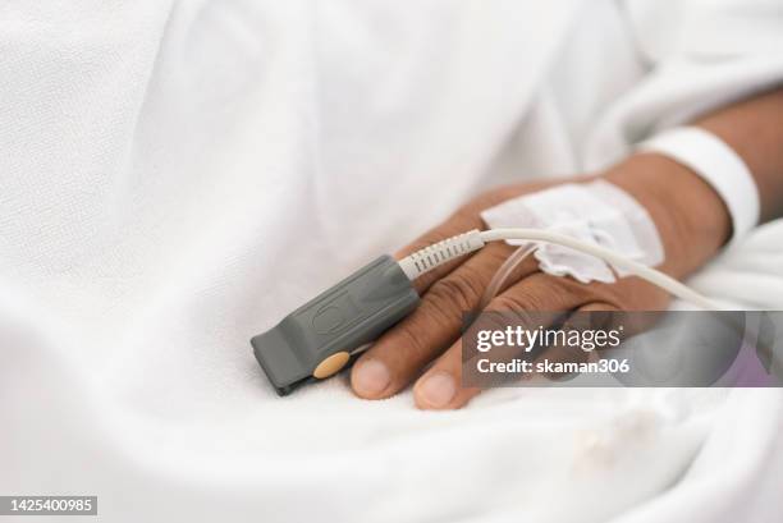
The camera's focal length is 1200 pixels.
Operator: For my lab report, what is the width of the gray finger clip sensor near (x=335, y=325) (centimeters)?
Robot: 2.3 centimeters wide.
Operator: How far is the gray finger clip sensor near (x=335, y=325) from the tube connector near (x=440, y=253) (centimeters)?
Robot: It's about 4.5 centimeters.
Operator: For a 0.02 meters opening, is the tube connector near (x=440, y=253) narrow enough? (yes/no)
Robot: Yes
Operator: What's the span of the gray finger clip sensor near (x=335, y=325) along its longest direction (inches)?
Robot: That's around 2.3 inches.
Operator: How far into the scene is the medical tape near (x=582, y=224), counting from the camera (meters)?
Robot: Estimated at 0.455 meters.
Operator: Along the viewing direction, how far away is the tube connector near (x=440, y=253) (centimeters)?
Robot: Roughly 41.7 centimeters from the viewpoint.
